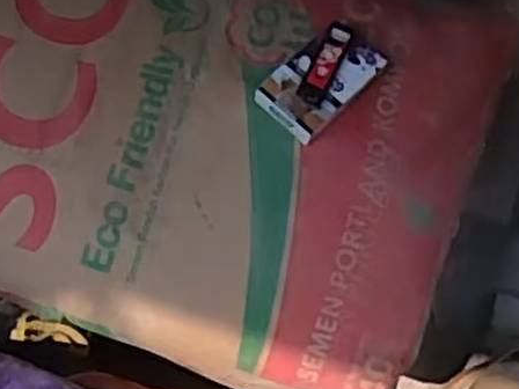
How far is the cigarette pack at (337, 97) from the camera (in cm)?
63.9
